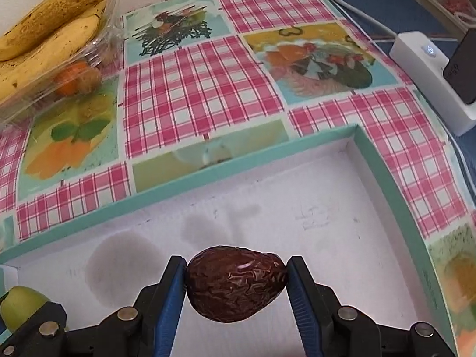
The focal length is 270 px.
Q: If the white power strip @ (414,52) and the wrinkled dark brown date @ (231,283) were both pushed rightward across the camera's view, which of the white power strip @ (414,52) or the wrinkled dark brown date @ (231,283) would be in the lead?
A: The white power strip
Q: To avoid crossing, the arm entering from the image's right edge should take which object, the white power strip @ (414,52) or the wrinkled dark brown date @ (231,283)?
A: The white power strip
